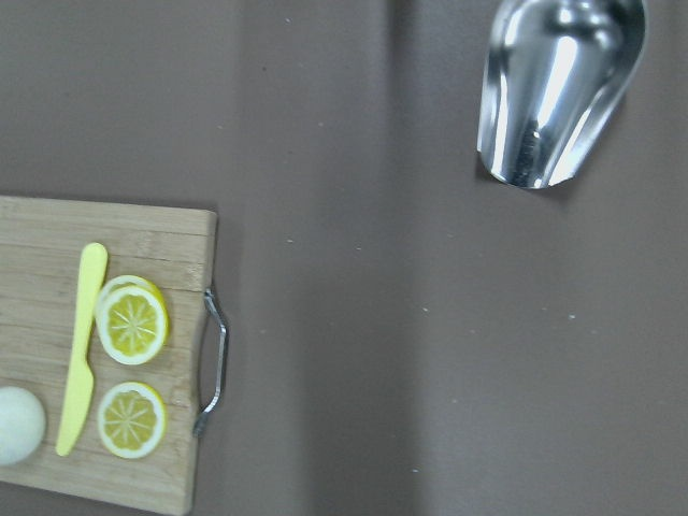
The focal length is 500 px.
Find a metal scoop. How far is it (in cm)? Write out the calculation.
Pixel: (562, 56)
Endpoints: (483, 84), (621, 97)
Apparent size = sqrt((621 - 483)^2 + (97 - 84)^2) = 139 px
Physical size: about 9.0 cm
Distance = focal length * physical size / apparent size = 500 * 9.0 / 139 = 32.4 cm
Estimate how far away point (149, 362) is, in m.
0.40
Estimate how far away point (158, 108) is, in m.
0.43
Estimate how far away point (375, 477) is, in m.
0.38
